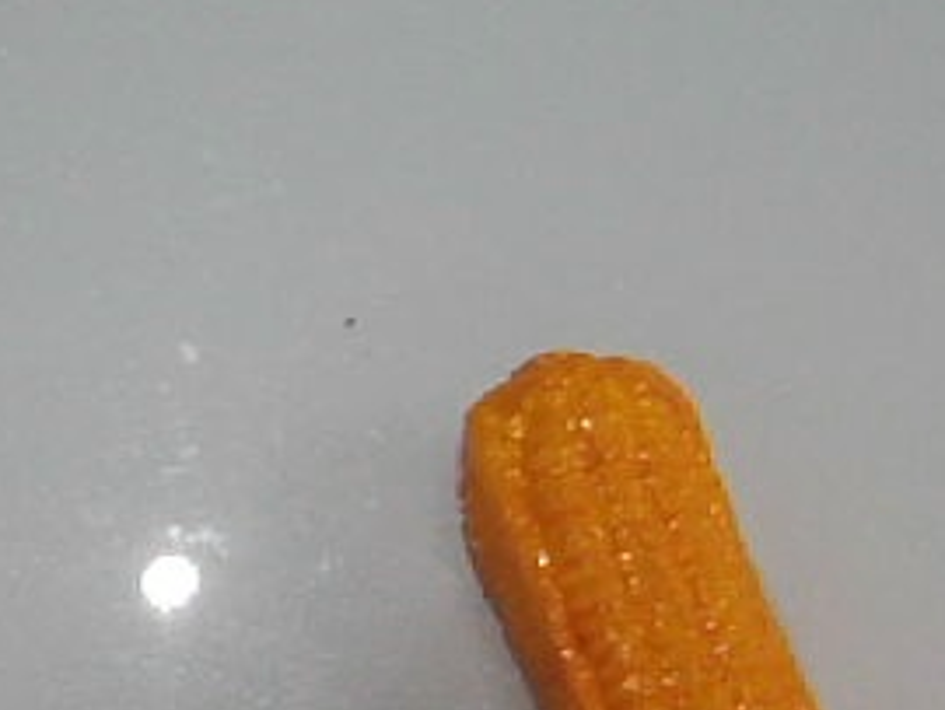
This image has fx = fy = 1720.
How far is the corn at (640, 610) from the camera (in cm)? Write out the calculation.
True size ≈ 4.2 cm
Endpoints: (521, 659), (751, 565)
Size in the image = √((751 − 521)² + (659 − 565)²) = 248 px
Distance = focal length × true size ÷ size in the image = 1720 × 4.2 ÷ 248 = 29.1 cm
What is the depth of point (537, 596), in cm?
28.6
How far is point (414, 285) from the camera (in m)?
0.375
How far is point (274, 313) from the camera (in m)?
0.376
